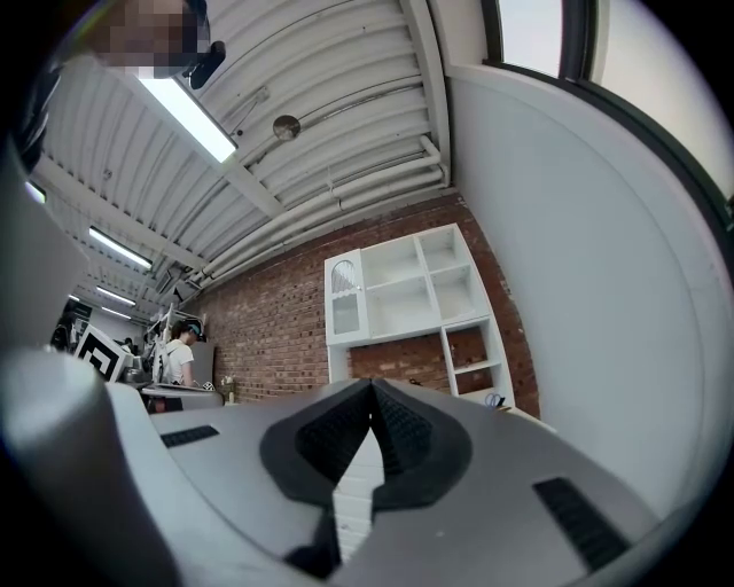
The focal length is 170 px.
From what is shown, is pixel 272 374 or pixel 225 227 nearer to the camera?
pixel 272 374

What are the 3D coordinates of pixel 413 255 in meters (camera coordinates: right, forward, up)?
(0.325, 1.285, 0.310)

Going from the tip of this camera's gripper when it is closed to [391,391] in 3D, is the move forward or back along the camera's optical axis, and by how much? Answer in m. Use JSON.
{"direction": "back", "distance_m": 0.021}

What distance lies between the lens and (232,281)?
7.511 ft

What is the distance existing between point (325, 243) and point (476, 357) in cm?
172.1

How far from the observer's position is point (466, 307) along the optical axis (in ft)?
3.519

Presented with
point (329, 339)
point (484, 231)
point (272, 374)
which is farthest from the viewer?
point (272, 374)

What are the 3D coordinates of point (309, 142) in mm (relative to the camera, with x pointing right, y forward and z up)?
(-551, 1201, 1364)

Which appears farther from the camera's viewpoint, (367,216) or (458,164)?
(367,216)

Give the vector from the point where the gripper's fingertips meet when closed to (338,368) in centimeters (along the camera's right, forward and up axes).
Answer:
(-20.4, 97.6, -42.8)

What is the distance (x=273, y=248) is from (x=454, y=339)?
2.070m

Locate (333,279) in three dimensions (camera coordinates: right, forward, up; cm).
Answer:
(-26.6, 119.9, 11.6)

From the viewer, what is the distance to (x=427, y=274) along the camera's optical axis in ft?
3.280

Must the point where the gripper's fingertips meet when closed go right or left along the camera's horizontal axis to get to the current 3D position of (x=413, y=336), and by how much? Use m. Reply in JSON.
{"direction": "right", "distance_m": 0.286}

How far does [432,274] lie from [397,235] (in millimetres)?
679

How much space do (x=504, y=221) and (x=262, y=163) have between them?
209.9 centimetres

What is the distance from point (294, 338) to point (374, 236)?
122.7 centimetres

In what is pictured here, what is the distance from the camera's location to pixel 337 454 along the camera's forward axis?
0.070m

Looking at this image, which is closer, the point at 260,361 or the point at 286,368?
the point at 286,368

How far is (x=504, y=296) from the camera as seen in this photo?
106.3 cm

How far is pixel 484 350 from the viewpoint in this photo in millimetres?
997

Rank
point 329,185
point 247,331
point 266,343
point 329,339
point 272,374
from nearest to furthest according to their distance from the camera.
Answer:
1. point 329,339
2. point 329,185
3. point 272,374
4. point 266,343
5. point 247,331

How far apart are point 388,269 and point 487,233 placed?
861 mm

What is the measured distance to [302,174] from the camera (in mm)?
1477

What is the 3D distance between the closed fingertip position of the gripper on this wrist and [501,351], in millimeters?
940

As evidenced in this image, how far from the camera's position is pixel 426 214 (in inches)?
59.01

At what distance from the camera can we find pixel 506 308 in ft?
3.385
